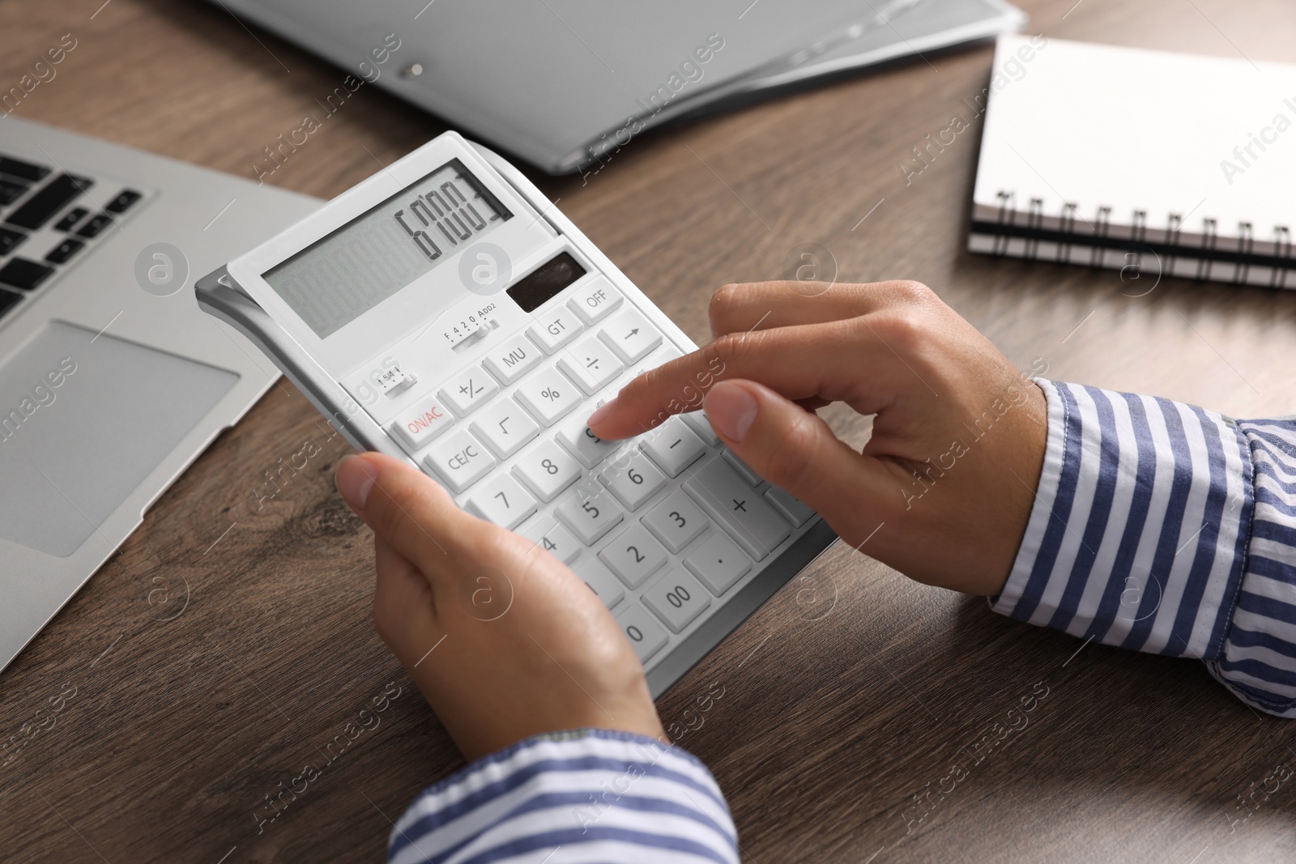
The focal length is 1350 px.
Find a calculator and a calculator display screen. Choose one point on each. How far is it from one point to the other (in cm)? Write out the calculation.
Calculator: pixel (517, 391), depth ≈ 42.5 cm
Calculator display screen: pixel (388, 248), depth ≈ 43.7 cm
Gap in the image plane ≈ 6.4 cm
Depth gap = 43.7 - 42.5 = 1.2 cm
Distance = sqrt(gap in the image plane^2 + depth gap^2) = sqrt(6.4^2 + 1.2^2) = 6.5 cm
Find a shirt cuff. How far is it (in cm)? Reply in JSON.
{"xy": [1134, 524], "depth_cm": 41.4}
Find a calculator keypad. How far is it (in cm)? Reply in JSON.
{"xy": [593, 485], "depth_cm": 41.4}
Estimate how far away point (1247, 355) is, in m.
0.497
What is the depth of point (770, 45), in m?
0.578
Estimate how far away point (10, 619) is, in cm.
42.6
